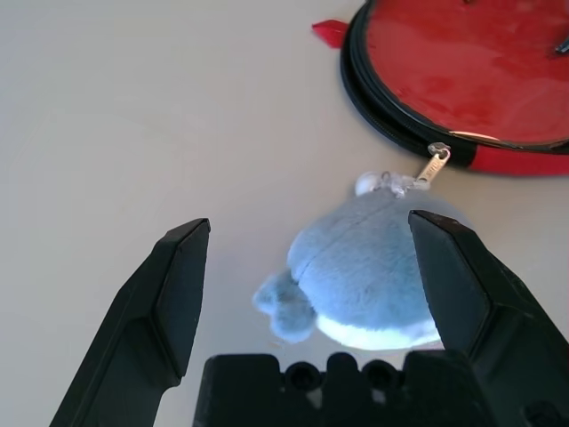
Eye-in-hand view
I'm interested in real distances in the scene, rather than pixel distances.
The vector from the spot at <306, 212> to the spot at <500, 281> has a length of 13.3 centimeters.
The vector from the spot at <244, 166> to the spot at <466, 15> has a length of 19.6 centimeters.
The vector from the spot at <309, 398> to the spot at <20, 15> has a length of 36.1 centimeters.
